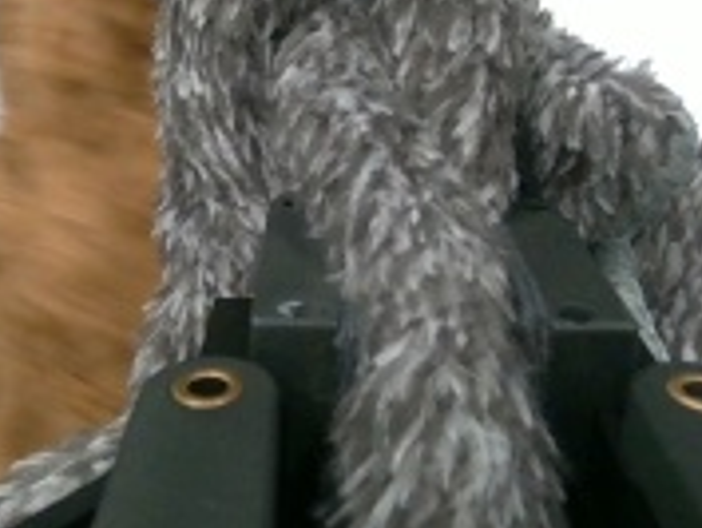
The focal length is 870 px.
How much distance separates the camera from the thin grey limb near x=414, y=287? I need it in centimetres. about 7.9 centimetres
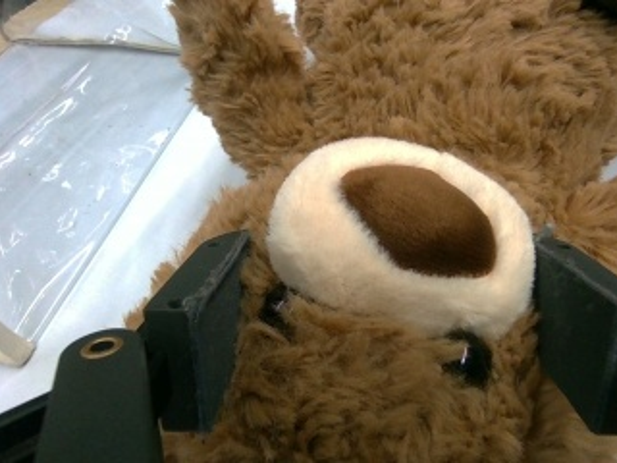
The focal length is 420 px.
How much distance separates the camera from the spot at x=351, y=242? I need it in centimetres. about 8.4 centimetres
